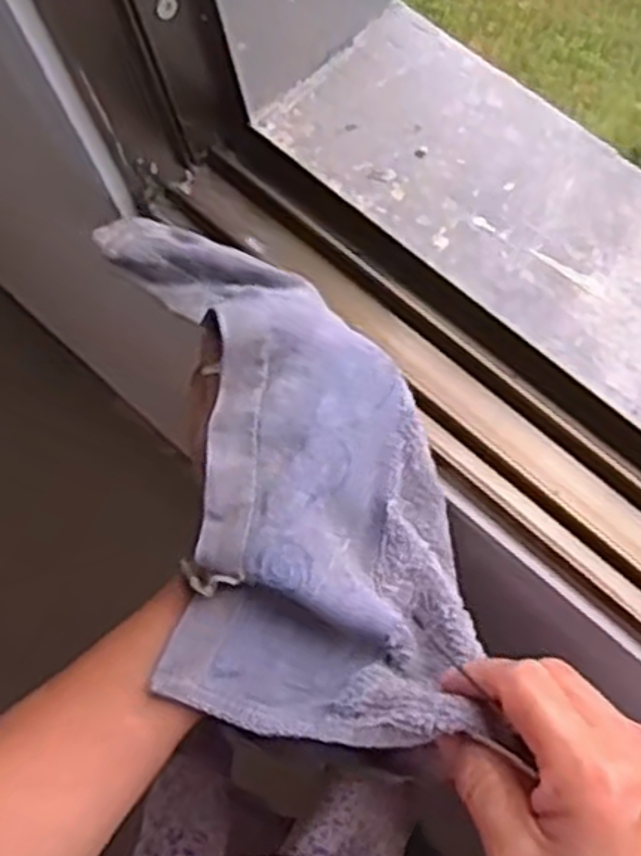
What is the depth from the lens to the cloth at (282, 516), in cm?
41.5
